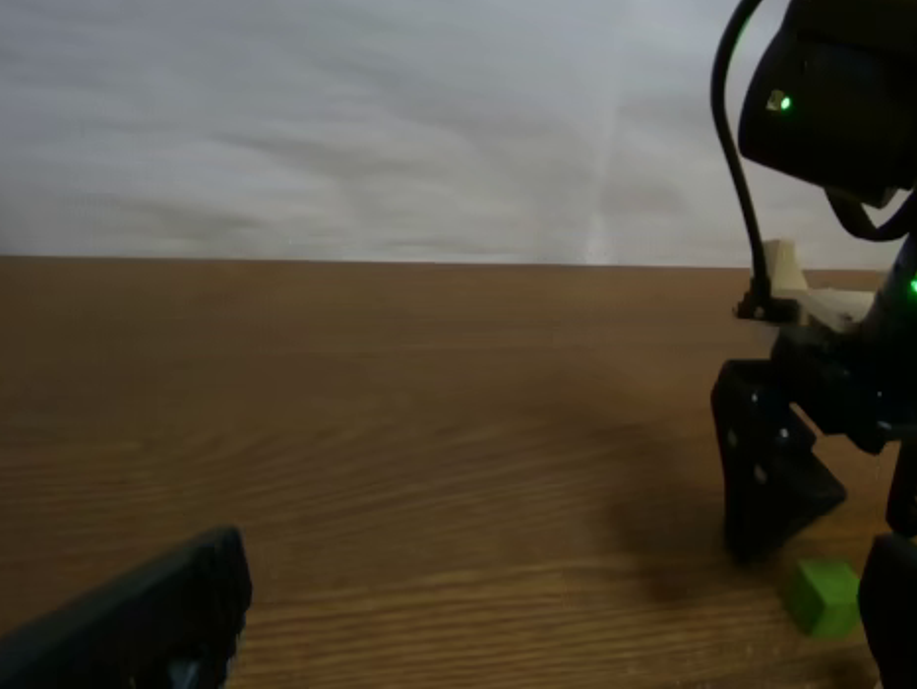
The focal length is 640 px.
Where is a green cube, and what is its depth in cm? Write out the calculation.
Pixel: (825, 595)
Endpoints: (818, 560), (818, 636)
Span in pixels = 636 - 560 = 76 px
True span ≈ 3.6 cm
Depth = focal length * true span / span in pixels = 640 * 3.6 / 76 = 30.3 cm
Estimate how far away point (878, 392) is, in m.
0.244
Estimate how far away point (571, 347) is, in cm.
53.4
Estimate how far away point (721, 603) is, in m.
0.322
